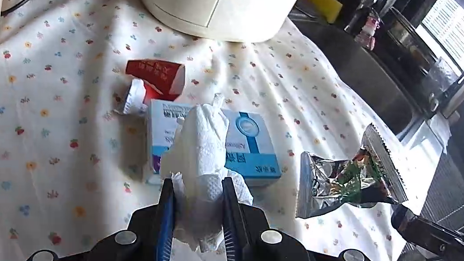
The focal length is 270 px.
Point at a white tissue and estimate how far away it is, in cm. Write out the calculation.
Pixel: (194, 161)
Edges: (184, 118), (220, 242)
Span in the image = sqrt((220 - 184)^2 + (242 - 118)^2) = 129 px
True span: about 5.9 cm
Depth = focal length * true span / span in the image = 270 * 5.9 / 129 = 12.3 cm
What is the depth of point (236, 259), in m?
0.07
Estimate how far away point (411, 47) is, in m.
0.52
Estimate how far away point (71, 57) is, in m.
0.24
